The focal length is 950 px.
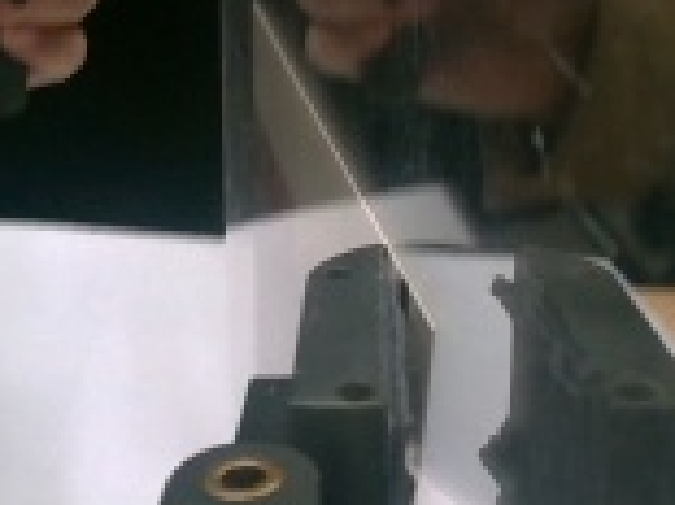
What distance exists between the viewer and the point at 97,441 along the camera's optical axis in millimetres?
425

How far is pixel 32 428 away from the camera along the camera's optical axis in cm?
42.4

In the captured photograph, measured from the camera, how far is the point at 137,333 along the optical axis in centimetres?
50.1

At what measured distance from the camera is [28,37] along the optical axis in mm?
322

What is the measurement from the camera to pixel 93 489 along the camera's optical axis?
39.9cm

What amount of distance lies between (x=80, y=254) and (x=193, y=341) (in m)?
0.097

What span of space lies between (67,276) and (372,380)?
474 mm

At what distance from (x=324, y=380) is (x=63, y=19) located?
0.874 feet

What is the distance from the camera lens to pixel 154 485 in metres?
0.410

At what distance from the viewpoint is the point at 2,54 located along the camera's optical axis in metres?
0.324

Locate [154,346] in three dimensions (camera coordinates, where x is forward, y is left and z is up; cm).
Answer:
(49.4, 9.4, -4.8)

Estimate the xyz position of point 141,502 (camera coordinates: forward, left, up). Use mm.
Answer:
(398, 81, -105)

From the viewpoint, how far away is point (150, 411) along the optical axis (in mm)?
449

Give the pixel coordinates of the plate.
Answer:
[598,6]
